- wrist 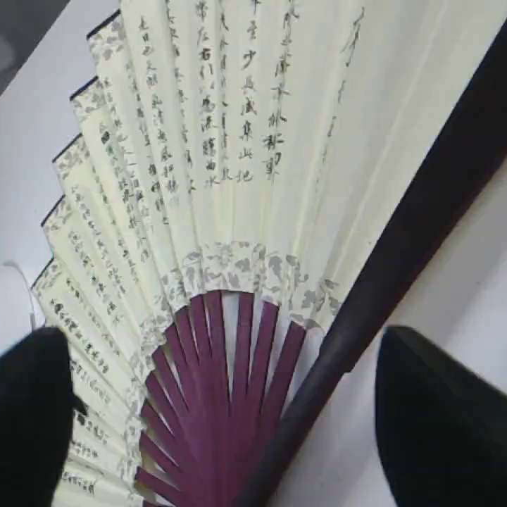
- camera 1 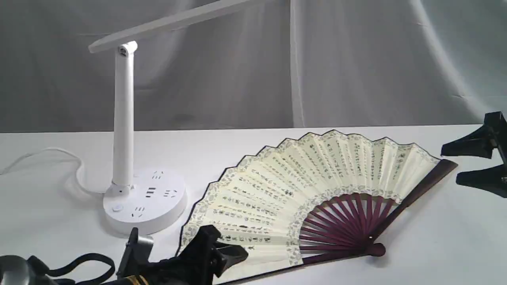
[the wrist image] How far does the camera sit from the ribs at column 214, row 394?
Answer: About 28.7 cm from the camera.
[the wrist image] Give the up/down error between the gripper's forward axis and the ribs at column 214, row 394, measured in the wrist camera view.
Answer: 10.1 cm down relative to the gripper axis.
